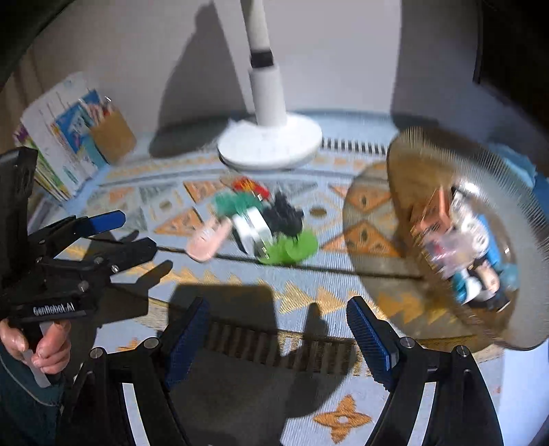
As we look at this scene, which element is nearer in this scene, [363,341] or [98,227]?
[363,341]

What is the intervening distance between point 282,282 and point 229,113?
1.196ft

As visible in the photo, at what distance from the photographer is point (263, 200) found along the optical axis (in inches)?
9.21

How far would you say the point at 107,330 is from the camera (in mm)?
166

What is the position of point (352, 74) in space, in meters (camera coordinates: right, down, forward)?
(0.125, -0.279, 0.249)

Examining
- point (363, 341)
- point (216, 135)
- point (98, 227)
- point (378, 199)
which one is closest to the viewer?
point (363, 341)

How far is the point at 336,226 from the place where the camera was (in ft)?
0.676

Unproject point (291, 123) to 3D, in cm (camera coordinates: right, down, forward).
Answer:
(2.3, -19.2, 30.0)

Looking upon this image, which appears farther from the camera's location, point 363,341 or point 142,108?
point 142,108

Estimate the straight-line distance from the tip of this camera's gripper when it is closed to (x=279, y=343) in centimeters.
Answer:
4.8

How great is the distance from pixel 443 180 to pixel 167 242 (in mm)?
357

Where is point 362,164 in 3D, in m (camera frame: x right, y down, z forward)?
(0.115, -0.105, 0.254)

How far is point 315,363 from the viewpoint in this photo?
140 mm

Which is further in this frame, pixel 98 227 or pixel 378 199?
pixel 378 199

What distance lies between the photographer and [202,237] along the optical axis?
20.4cm

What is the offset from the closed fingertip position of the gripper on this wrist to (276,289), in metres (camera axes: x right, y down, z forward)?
(-0.001, 0.003, 0.049)

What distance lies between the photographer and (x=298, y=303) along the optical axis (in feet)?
0.555

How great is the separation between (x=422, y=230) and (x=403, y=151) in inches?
3.64

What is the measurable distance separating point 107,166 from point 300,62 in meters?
0.510

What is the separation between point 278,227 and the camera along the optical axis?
0.628 feet

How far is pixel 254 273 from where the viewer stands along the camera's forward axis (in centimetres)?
18.9

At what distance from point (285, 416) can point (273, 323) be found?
7.9 centimetres

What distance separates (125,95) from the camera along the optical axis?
1.029 ft

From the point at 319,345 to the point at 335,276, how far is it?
0.061 metres

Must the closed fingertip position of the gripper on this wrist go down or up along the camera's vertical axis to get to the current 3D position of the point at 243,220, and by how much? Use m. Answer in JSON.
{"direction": "up", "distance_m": 0.057}

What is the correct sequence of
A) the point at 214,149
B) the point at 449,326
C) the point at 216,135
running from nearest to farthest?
the point at 449,326 → the point at 214,149 → the point at 216,135

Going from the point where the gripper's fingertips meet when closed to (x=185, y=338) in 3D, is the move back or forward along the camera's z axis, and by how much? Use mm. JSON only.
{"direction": "back", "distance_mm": 52}
